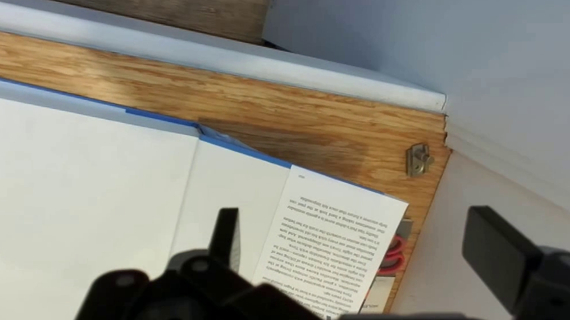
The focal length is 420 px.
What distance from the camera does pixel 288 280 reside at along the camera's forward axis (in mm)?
349

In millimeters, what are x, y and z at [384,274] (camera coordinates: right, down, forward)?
(116, 134, 486)

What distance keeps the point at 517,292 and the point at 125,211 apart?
0.284 metres

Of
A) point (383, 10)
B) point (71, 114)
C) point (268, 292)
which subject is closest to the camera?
point (268, 292)

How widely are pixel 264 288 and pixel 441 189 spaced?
402 millimetres

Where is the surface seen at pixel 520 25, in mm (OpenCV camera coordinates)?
(200, -114, 368)

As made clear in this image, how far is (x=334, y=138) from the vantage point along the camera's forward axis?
15.71 inches

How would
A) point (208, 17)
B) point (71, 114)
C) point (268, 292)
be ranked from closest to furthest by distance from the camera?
point (268, 292), point (71, 114), point (208, 17)

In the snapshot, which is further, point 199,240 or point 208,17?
point 208,17

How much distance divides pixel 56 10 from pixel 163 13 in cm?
72.5

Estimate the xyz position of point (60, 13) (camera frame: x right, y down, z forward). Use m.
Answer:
(-0.164, -0.107, 0.305)

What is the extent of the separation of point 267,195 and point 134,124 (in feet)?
0.372

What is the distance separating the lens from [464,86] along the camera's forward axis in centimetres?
41.3

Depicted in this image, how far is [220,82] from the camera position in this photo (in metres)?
0.346

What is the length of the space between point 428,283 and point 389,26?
0.320 meters

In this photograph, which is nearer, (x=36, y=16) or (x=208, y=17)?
(x=36, y=16)

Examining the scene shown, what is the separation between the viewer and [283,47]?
0.909 meters

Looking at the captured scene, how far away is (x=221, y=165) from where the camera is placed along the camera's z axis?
0.326 metres

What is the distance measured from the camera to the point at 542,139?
1.100 ft

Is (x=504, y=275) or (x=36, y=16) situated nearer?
(x=504, y=275)

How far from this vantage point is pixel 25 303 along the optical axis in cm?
33.4

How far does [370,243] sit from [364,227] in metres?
0.015

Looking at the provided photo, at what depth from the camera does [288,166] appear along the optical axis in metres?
0.321
